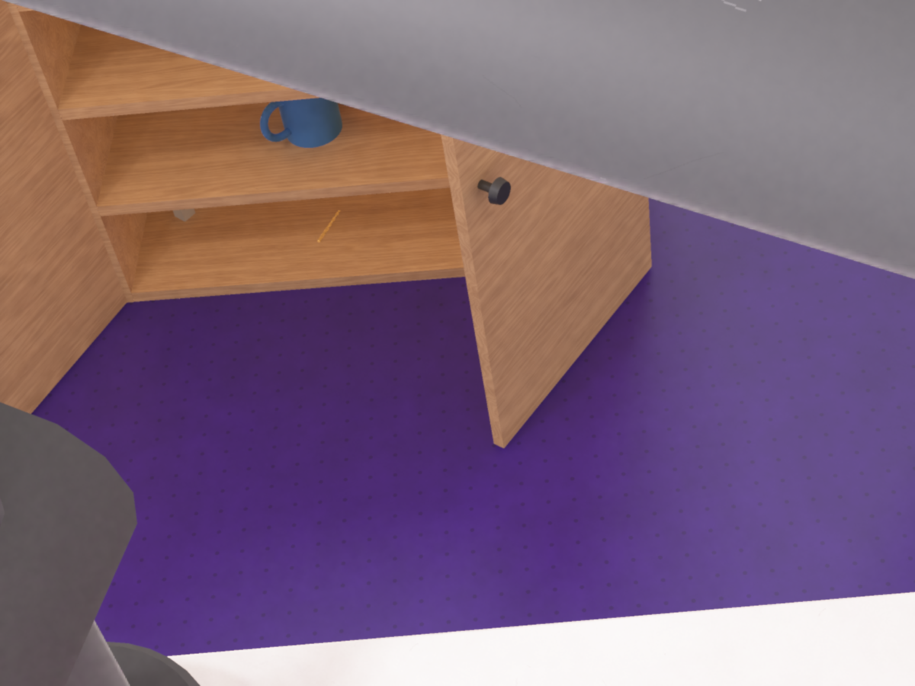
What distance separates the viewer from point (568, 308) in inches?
73.26

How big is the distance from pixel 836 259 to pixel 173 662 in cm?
147.3

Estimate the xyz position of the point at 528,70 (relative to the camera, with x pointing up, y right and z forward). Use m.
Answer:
(0.042, 0.011, 0.248)

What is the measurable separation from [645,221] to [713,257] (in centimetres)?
12.3

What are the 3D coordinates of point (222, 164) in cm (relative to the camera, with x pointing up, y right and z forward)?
(22.0, -29.0, 199.1)

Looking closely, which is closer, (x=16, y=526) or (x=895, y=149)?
(x=895, y=149)

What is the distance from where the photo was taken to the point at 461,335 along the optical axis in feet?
6.51

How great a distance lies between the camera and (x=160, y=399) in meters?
1.98

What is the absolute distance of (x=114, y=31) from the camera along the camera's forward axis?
0.919ft

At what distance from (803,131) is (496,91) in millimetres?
48

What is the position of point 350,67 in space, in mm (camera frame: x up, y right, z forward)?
(44, -17, 259)

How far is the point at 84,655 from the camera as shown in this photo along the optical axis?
55.8cm

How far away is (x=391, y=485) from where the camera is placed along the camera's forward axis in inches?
72.73

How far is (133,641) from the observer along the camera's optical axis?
1750 mm

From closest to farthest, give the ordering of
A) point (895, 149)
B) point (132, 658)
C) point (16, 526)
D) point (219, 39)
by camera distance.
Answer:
point (895, 149)
point (219, 39)
point (16, 526)
point (132, 658)

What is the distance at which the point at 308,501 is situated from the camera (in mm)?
1846

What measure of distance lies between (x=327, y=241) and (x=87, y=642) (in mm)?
1559

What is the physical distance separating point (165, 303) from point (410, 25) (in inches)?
73.77

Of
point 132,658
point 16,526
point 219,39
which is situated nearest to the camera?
point 219,39

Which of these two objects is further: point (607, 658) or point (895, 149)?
point (607, 658)

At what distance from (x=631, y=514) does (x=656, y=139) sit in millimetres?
1553

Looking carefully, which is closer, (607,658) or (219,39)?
(219,39)

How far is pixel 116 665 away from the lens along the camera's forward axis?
0.60 metres
